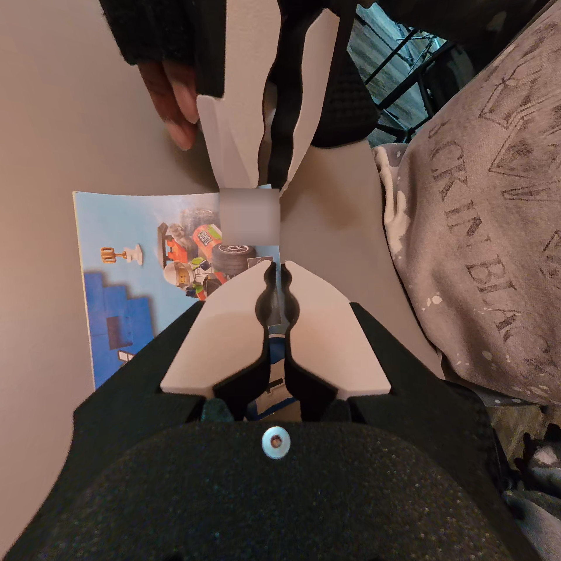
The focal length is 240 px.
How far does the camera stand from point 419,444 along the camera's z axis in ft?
0.173

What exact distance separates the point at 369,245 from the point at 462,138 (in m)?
0.134

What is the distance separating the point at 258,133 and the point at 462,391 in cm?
31.1

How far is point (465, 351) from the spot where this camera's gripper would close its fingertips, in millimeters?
254

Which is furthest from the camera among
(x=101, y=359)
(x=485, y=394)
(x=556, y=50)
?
(x=485, y=394)

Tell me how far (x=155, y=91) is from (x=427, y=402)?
162mm

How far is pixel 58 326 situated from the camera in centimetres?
10.2

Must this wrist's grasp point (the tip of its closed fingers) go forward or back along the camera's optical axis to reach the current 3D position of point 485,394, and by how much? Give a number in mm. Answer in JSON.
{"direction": "forward", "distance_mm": 151}

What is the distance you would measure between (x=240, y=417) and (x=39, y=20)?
24.7cm

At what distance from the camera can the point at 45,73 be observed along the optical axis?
125mm

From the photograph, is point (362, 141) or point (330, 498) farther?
point (362, 141)

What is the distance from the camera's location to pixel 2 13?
122mm

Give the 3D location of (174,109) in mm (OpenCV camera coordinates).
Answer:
(-52, -84, 115)

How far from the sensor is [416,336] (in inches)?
10.29

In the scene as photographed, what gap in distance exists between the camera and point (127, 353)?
0.370 ft

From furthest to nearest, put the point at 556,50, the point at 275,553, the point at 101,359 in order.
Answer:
the point at 556,50 > the point at 101,359 > the point at 275,553

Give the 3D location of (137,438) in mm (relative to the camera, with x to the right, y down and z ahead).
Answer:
(-32, 35, 52)

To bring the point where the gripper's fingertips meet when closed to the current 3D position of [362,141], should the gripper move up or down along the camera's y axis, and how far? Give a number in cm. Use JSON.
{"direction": "up", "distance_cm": 17.3}

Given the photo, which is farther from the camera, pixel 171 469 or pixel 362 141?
pixel 362 141

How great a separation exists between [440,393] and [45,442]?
0.141 meters

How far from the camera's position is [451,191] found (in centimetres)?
23.5

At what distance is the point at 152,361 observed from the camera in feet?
0.229

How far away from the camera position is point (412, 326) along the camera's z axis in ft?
0.855

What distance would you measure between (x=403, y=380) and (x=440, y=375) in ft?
0.853

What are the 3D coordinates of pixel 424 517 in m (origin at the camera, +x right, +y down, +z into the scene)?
(0.025, 0.040, 0.040)

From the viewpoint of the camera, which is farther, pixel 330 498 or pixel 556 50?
pixel 556 50

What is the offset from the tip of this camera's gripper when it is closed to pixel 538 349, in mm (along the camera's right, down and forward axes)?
(230, 71, 65)
